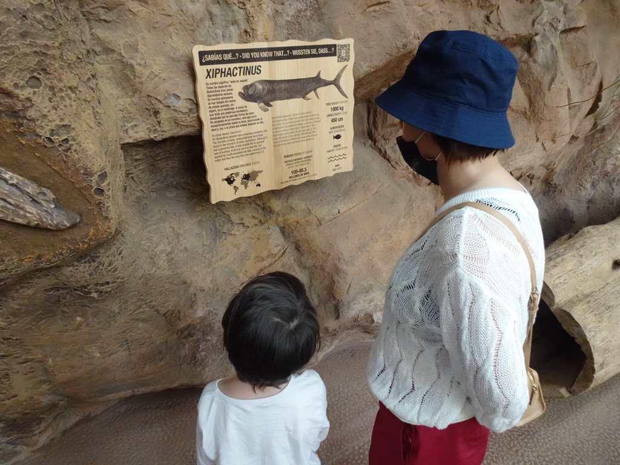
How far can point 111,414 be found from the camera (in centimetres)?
240

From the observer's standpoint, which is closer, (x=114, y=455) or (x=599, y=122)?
(x=114, y=455)

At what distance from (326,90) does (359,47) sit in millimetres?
357

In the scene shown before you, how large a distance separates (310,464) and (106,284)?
1.10 meters

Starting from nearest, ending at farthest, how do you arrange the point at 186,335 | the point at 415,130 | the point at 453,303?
the point at 453,303
the point at 415,130
the point at 186,335

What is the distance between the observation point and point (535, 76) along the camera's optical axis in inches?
120

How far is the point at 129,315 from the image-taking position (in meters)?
1.99

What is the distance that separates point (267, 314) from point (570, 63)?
128 inches

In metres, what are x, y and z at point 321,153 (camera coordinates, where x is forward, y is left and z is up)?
(2.12, -0.06, 0.40)

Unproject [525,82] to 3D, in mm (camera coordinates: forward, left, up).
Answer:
(3090, -1583, 1102)

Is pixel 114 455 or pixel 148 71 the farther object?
pixel 114 455

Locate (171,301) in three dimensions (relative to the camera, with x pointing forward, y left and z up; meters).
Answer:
(2.07, 0.68, -0.34)

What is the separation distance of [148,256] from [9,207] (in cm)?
67

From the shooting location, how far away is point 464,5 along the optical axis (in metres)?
2.50

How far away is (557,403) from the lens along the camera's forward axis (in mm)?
2684

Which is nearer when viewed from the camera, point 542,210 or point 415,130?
point 415,130

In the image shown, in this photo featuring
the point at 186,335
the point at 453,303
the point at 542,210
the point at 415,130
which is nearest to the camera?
the point at 453,303

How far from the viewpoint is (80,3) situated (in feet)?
4.82

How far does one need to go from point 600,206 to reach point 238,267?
331 cm

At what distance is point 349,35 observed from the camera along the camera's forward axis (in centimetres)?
207

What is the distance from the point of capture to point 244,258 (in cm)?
228

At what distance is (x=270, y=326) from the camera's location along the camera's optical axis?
3.84 ft

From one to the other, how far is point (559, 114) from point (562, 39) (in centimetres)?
56
